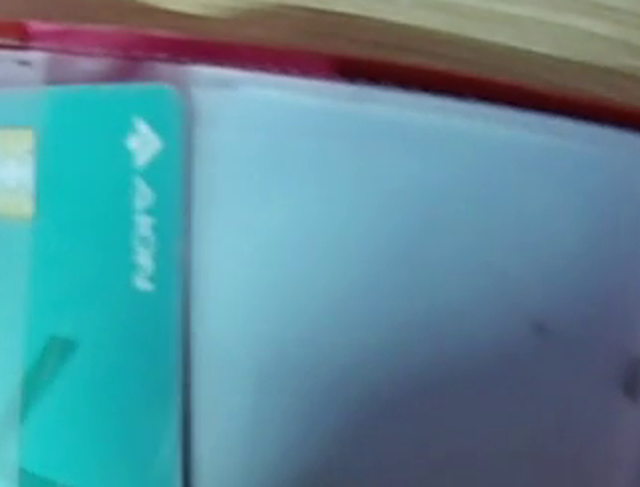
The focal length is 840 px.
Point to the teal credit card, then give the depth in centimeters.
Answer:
(52, 388), 10.2 centimeters

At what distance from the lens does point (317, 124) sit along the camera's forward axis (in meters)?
0.084

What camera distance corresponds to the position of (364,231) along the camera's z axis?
0.083 metres

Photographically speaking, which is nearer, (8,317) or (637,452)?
(637,452)

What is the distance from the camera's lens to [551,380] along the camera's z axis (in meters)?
0.078

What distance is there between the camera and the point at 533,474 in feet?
0.262

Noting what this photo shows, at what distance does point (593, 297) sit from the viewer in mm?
76

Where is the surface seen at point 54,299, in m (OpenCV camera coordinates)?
(-0.032, 0.007, 0.100)

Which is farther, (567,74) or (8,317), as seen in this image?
(8,317)

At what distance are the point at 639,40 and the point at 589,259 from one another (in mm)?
23

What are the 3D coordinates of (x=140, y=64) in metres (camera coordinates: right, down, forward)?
(-0.020, -0.020, 0.093)

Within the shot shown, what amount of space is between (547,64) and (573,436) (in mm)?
37

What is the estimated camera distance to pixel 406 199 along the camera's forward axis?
0.267ft

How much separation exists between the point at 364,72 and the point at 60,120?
37 mm

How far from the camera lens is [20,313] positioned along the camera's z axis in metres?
0.103

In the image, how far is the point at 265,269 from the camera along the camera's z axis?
0.288 ft
